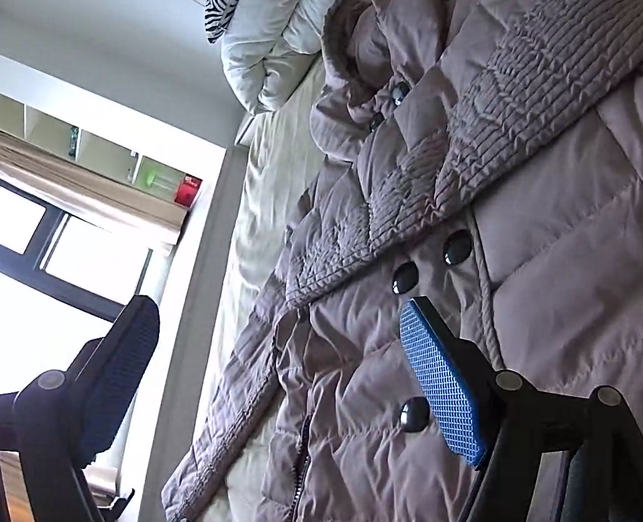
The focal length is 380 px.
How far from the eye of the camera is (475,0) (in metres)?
0.277

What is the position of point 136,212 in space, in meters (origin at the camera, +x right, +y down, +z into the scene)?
(-1.184, -0.290, 2.253)

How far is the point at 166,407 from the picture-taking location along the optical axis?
4.002 ft

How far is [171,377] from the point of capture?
129.4 cm

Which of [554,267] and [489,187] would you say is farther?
[489,187]

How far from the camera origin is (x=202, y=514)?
1.591 feet

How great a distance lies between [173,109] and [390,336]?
2.027 metres

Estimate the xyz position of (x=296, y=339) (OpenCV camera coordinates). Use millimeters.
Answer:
(-24, 80, 383)

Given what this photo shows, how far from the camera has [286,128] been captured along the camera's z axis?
836mm

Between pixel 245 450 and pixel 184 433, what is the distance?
0.917 m

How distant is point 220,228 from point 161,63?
110.0 cm

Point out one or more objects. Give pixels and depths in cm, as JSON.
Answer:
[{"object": "chest", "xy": [507, 99], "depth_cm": 21.5}, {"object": "mauve quilted puffer coat", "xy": [571, 247], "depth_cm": 17.5}]

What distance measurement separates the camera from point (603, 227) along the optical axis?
0.159 m

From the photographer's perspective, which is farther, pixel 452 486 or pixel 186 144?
pixel 186 144

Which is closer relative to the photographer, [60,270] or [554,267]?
[554,267]

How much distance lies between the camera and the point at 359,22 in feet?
1.516

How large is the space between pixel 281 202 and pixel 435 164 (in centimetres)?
44.1

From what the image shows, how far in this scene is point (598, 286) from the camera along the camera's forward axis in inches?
6.11
